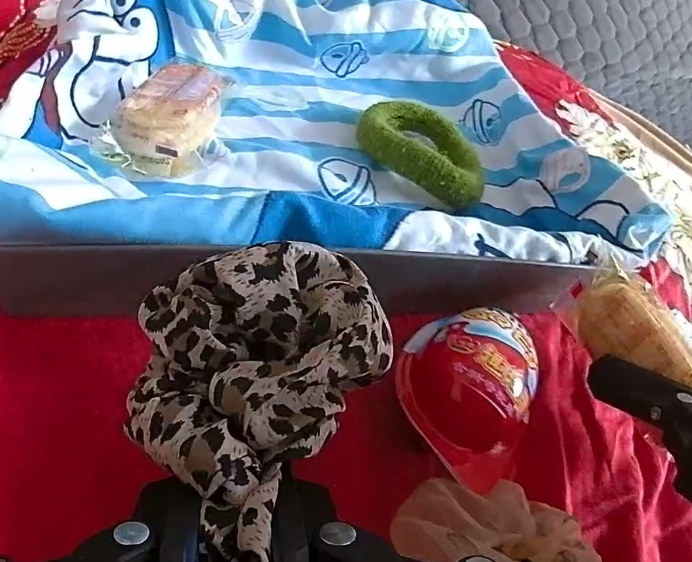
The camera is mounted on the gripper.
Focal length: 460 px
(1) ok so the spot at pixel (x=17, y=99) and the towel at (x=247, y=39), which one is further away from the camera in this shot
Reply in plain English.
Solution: As for the spot at pixel (x=17, y=99) and the towel at (x=247, y=39), the farther away is the towel at (x=247, y=39).
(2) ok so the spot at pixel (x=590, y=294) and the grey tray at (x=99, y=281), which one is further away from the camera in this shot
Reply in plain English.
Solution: As for the spot at pixel (x=590, y=294) and the grey tray at (x=99, y=281), the farther away is the spot at pixel (x=590, y=294).
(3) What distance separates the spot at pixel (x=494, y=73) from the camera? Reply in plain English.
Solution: From where the picture was taken, the spot at pixel (x=494, y=73) is about 31.2 cm away.
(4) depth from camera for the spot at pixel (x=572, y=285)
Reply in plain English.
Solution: In camera coordinates, the spot at pixel (x=572, y=285) has a depth of 19.8 cm.
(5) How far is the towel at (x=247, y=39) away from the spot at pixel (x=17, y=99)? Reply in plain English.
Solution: Measured point to point, the towel at (x=247, y=39) and the spot at pixel (x=17, y=99) are 17.7 cm apart.
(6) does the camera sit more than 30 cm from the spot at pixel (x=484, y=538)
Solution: No.
